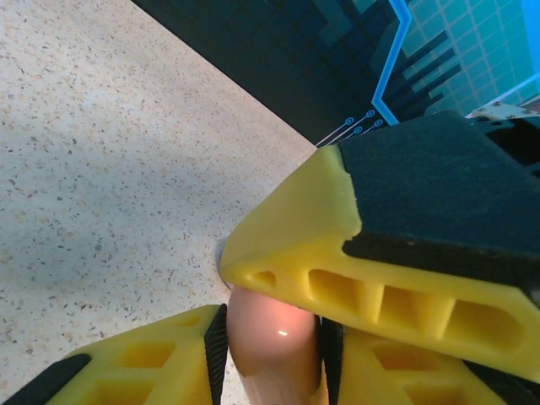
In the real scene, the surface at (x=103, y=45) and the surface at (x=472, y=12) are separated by 54.2 centimetres, point to point.
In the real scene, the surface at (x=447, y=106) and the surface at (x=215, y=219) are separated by 58.9 centimetres, point to point.
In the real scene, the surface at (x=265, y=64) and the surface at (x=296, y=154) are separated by 15.7 centimetres, point to point.
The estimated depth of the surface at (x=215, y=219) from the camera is 31.6 centimetres.
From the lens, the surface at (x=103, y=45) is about 32.0 centimetres away.
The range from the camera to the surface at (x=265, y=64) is 52.0 centimetres.
